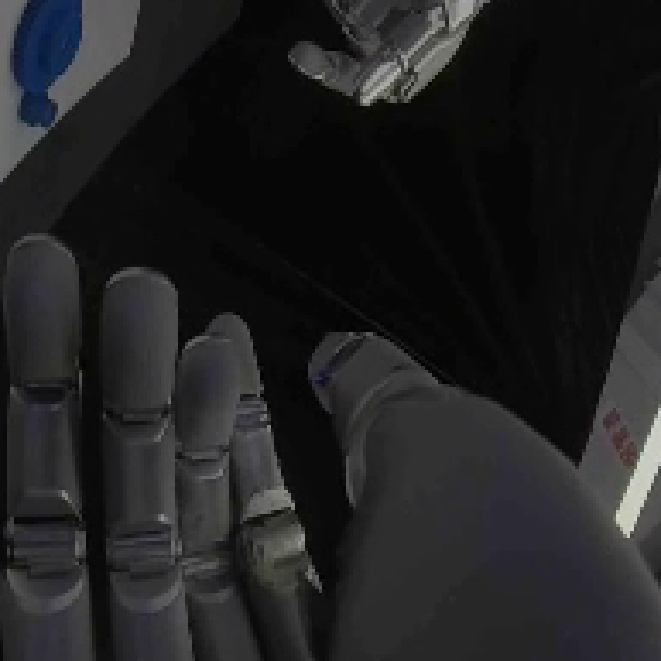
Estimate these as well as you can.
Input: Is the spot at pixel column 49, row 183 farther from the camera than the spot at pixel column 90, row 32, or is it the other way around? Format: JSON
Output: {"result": "spot at pixel column 49, row 183"}
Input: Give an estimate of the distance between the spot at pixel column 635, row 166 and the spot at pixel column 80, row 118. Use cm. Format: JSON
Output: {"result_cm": 120.2}
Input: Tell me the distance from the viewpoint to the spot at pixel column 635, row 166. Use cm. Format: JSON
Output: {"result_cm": 102.1}
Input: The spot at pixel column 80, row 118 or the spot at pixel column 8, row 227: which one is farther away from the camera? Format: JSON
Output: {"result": "spot at pixel column 80, row 118"}
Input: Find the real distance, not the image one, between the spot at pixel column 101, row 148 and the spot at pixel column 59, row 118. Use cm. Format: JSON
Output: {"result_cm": 12.7}
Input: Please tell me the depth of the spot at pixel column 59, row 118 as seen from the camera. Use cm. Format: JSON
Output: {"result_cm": 32.6}
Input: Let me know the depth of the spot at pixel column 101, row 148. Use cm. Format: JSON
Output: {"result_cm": 44.9}
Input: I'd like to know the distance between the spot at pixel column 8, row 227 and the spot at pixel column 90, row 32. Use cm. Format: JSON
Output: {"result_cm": 13.5}
